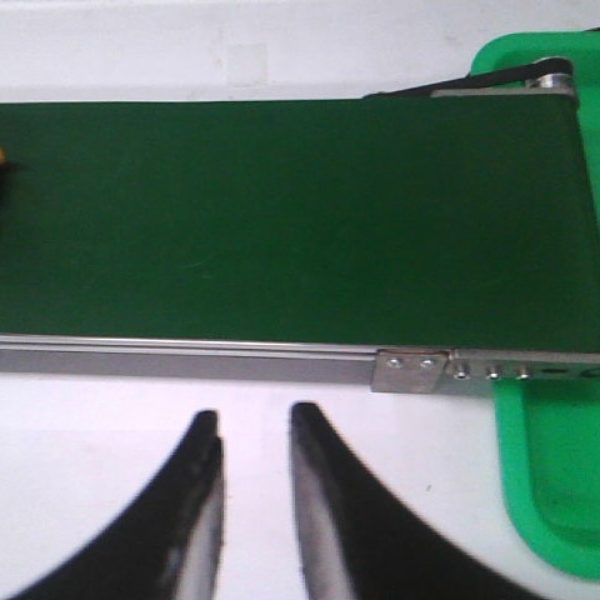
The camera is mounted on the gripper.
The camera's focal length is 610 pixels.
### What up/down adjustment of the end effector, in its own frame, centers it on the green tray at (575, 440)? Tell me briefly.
Go 0.124 m down.

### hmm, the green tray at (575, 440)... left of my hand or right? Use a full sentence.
In the photo, the green tray at (575, 440) is found to the right of the gripper.

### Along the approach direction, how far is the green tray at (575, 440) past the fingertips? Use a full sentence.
Along the tool axis, the green tray at (575, 440) sits beyond the tool tip by 0.186 m.

